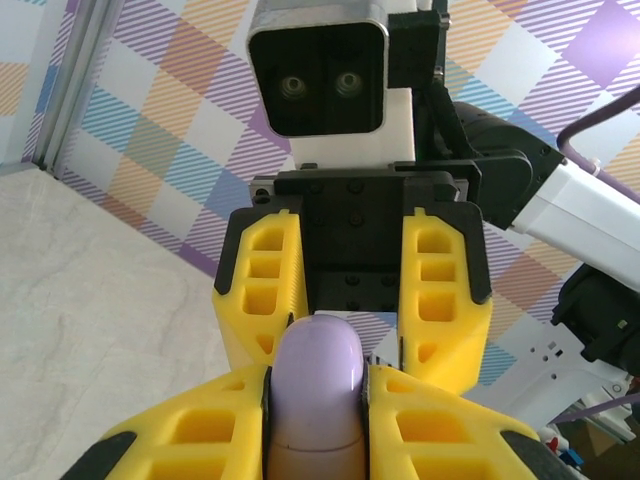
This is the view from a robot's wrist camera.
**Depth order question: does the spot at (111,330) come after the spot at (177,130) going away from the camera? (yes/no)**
no

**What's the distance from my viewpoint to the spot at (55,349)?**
around 44.0 centimeters

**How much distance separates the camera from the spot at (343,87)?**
around 13.0 centimeters

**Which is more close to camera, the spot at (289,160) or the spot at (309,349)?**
the spot at (309,349)

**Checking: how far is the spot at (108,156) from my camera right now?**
around 73.5 centimeters

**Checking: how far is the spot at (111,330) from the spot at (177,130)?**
around 37.1 centimeters

